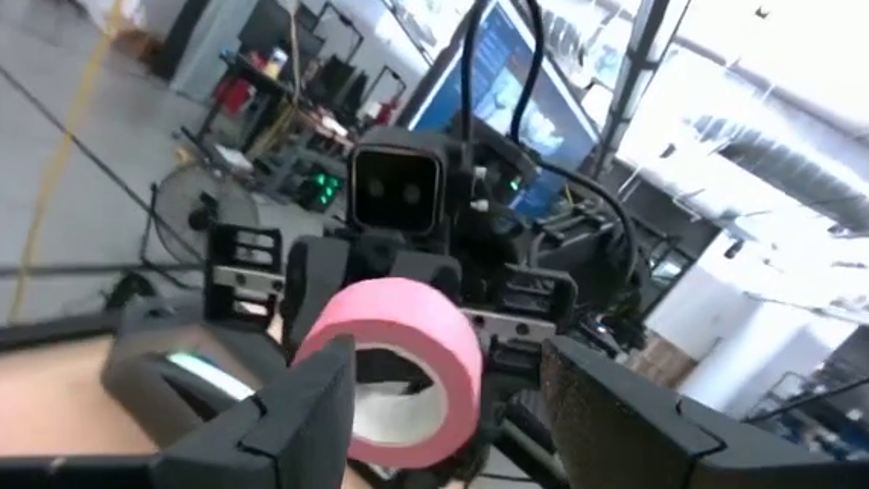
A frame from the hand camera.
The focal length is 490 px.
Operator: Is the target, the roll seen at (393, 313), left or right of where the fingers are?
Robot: left
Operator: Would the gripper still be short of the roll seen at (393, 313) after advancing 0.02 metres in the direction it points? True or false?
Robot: true
